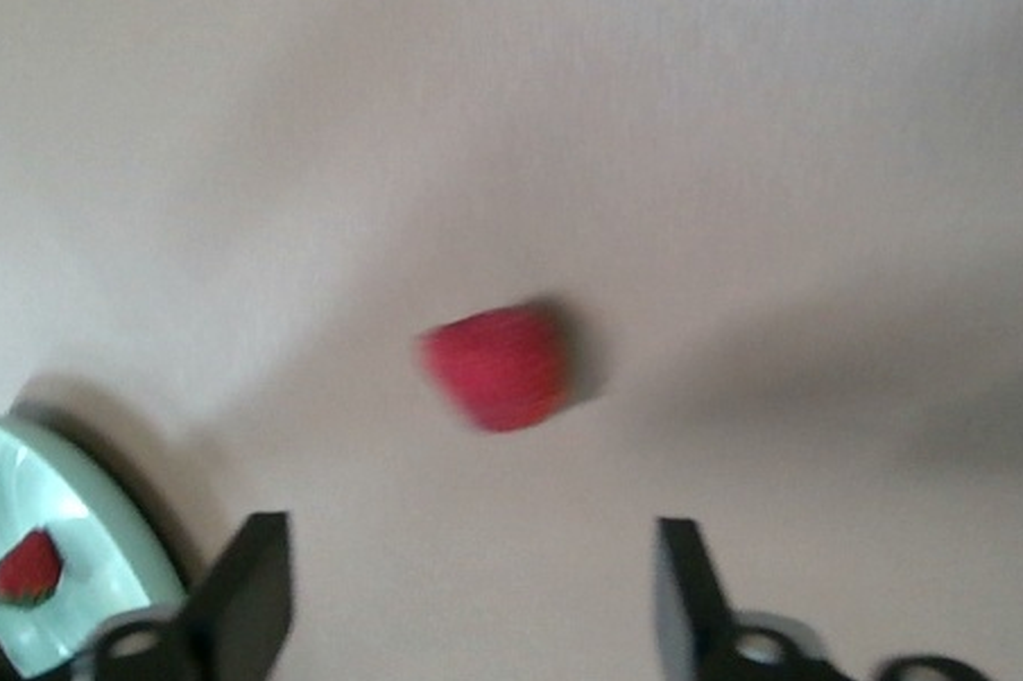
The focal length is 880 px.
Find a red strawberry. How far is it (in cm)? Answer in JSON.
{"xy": [501, 358], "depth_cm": 22.4}
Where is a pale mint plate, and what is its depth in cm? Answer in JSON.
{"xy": [10, 476], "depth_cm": 44.2}
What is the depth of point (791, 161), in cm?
18.4
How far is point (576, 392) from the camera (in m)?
0.23
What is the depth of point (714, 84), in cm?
18.7
